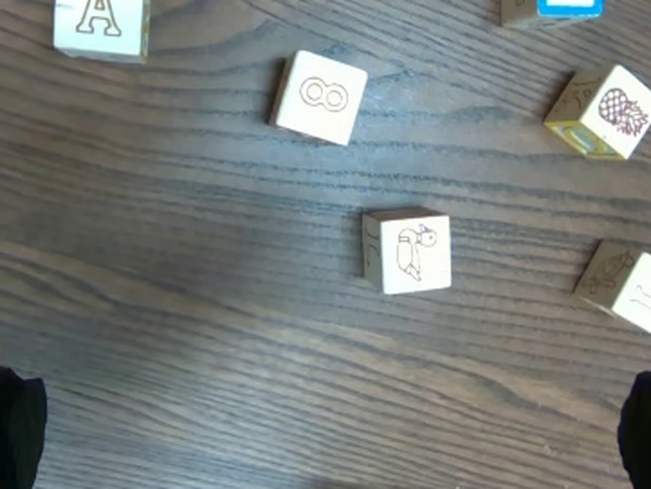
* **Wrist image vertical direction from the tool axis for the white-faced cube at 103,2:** up
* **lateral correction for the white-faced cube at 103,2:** 7.4 centimeters to the left
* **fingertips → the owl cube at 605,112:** 21.1 centimeters
